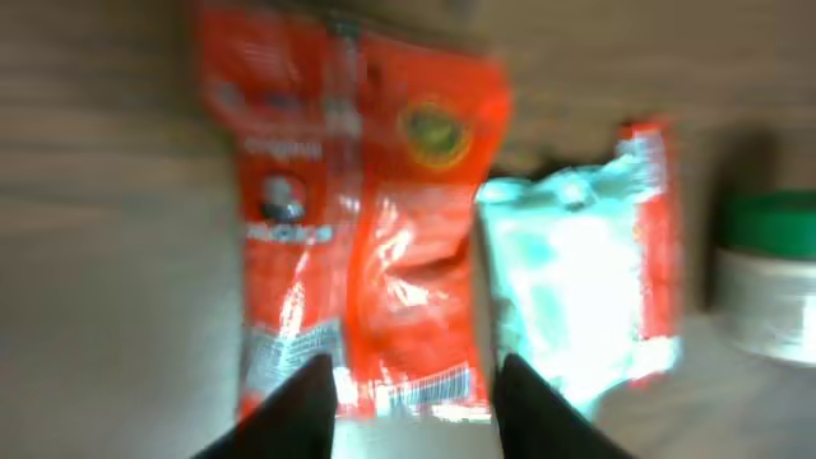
Q1. Measure how far the red pack at (361, 114) sits above or below the gripper's centerline in the wrist view.
A1. Up 4.3 centimeters.

Q2. Is the red pack at (361, 114) to the gripper's left or to its right?
A2. Left.

Q3. Is the red pack at (361, 114) beyond where the jaws end up after a 13 centimeters advance along their pointing direction? Answer yes or no.
A3. No.

